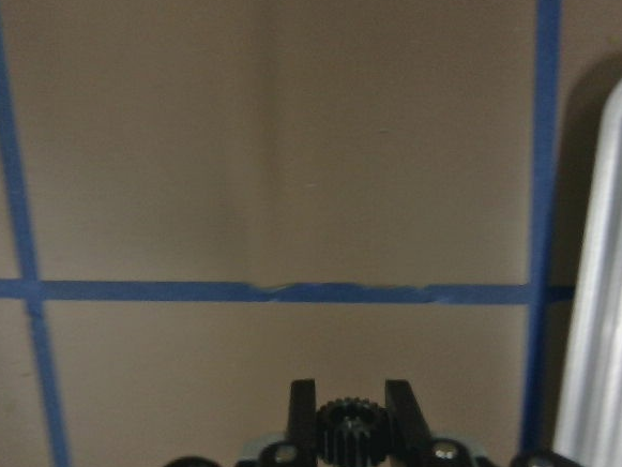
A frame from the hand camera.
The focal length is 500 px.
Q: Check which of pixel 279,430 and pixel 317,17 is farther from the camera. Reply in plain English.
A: Pixel 279,430, it's more distant.
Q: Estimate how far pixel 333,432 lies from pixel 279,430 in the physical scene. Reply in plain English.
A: About 16.8 centimetres.
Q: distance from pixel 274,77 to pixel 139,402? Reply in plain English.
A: Around 19.2 centimetres.
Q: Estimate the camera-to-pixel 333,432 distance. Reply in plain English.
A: About 12.5 centimetres from the camera.
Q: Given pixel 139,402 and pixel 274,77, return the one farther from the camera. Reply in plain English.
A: Pixel 139,402 is further away.
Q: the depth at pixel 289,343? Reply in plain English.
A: The camera is 27.0 centimetres from pixel 289,343.
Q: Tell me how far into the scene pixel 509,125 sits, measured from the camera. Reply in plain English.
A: It's 24.1 centimetres away.
